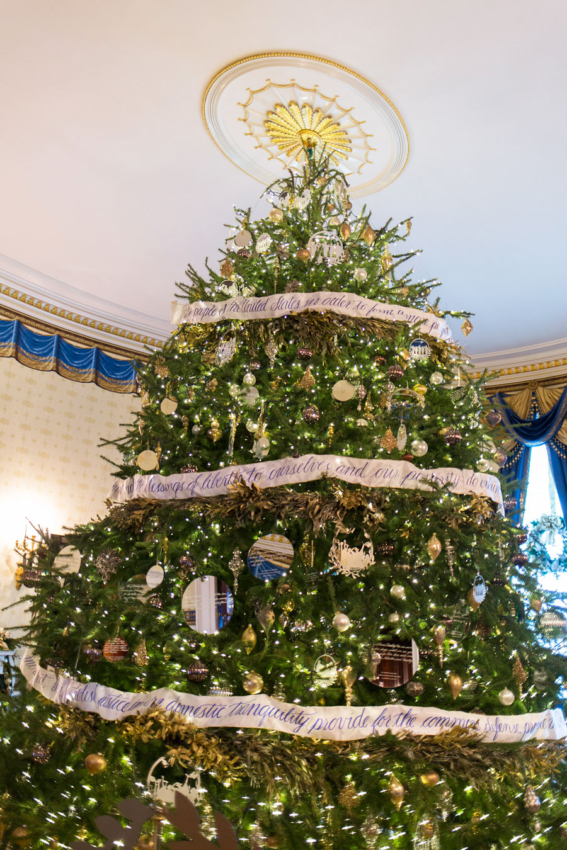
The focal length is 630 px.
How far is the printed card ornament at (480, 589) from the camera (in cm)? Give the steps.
Edge pixels: (477, 573), (479, 604)
Actual span ≈ 9.7 cm
Span in the image = √((479 − 477)² + (604 − 573)²) = 31 px
Distance from the camera = focal length × actual span / span in the image = 630 × 9.7 / 31 = 197.1 cm
